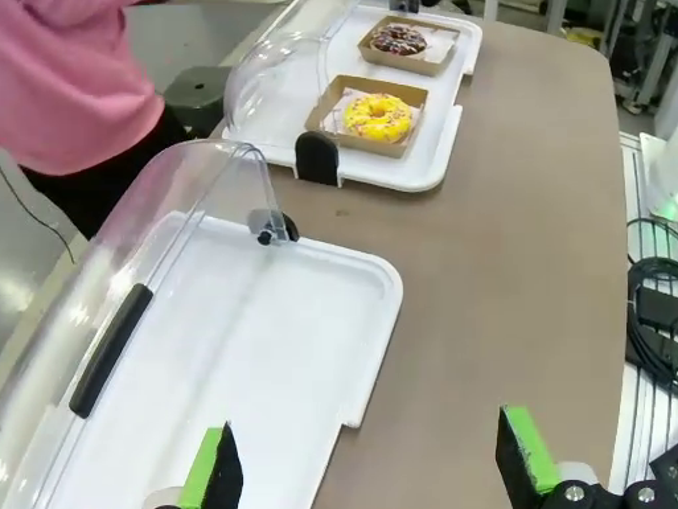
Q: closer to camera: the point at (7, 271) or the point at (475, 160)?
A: the point at (475, 160)
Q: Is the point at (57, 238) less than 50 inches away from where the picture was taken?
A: no
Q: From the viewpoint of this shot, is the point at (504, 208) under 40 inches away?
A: yes
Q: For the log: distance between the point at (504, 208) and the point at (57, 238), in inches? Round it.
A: 74 inches
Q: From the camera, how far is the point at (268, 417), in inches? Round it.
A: 17 inches
